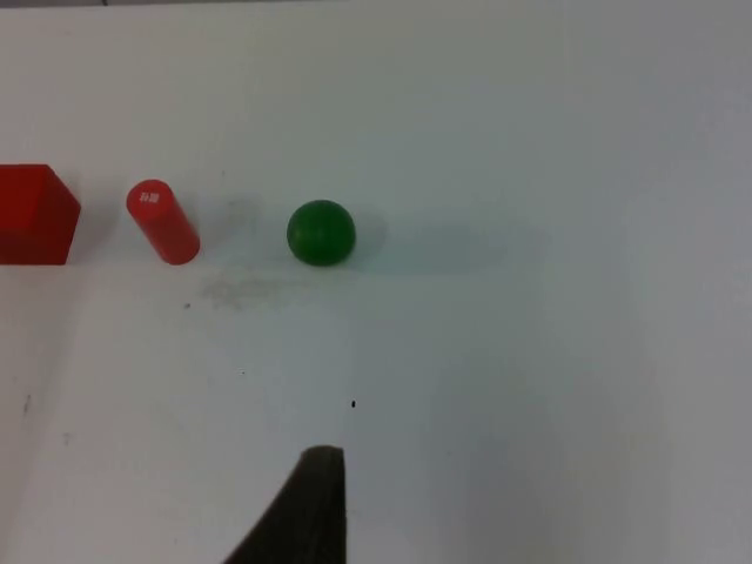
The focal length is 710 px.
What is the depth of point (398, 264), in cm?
47.9
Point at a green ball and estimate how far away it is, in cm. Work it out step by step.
Location: (320, 228)
Opposite edges: (287, 233), (355, 233)
Apparent span = 355 - 287 = 68 px
True span ≈ 4.4 cm
Depth = focal length · true span / apparent span = 710 · 4.4 / 68 = 45.9 cm
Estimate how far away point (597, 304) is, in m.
0.455
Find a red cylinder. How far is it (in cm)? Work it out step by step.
Location: (153, 205)
Opposite edges: (144, 234), (182, 210)
Apparent span = √((182 - 144)² + (234 - 210)²) = 45 px
True span ≈ 2.8 cm
Depth = focal length · true span / apparent span = 710 · 2.8 / 45 = 44.2 cm
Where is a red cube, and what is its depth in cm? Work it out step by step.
Location: (40, 212)
Opposite edges: (40, 165), (40, 263)
Apparent span = 263 - 165 = 98 px
True span ≈ 6.6 cm
Depth = focal length · true span / apparent span = 710 · 6.6 / 98 = 47.8 cm
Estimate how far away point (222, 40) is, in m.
0.588
